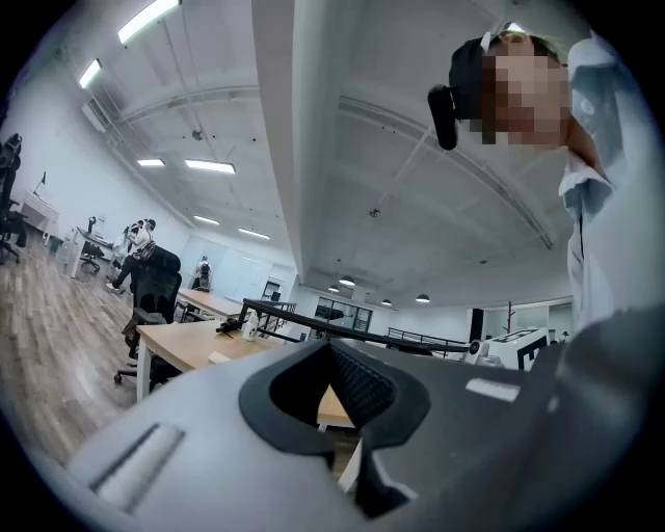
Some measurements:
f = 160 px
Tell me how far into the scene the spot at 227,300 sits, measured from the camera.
I'd estimate 2.43 metres.

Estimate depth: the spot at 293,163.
1.19 metres or so.

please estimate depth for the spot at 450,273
Estimated at 4.59 metres.

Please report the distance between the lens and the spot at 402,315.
Estimated at 6.31 metres.

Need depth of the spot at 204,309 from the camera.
Looks like 1.48 metres.

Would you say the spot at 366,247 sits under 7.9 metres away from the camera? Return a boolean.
true

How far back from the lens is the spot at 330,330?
I'd say 1.41 metres.

